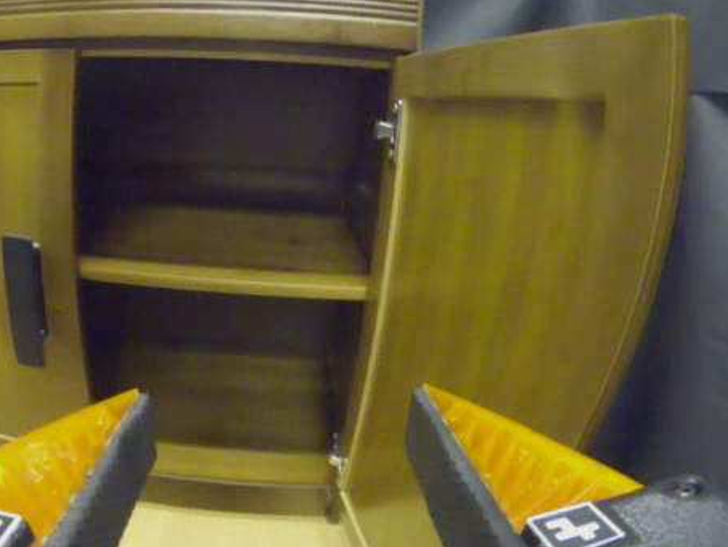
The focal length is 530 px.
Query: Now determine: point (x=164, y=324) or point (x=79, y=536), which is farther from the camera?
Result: point (x=164, y=324)
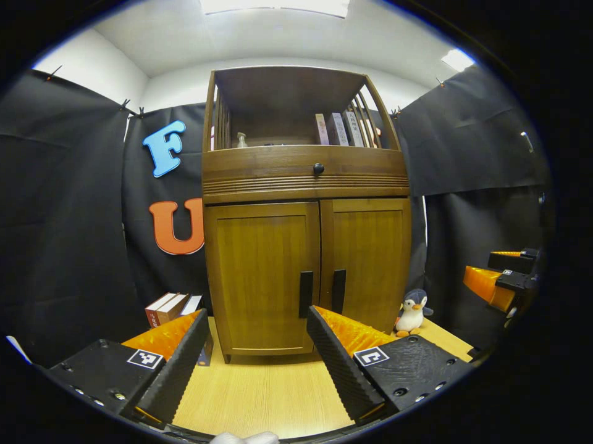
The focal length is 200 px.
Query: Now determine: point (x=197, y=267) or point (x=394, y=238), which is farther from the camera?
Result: point (x=197, y=267)
